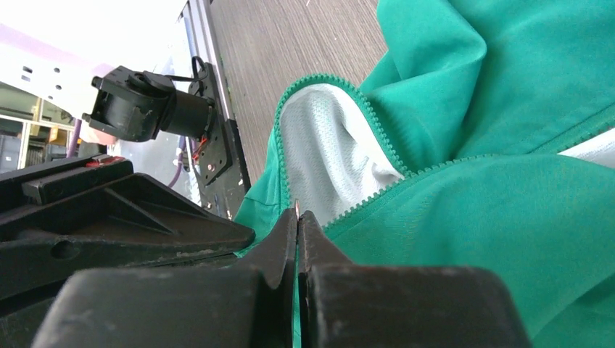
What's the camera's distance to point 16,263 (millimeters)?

That's 112 millimeters.

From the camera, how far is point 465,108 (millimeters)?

Roughly 164 millimeters.

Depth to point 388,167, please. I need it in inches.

6.9 inches from the camera.

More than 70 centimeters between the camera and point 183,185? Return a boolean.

false

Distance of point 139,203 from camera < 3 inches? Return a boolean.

false

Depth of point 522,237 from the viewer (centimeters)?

Depth: 12.9 centimeters.

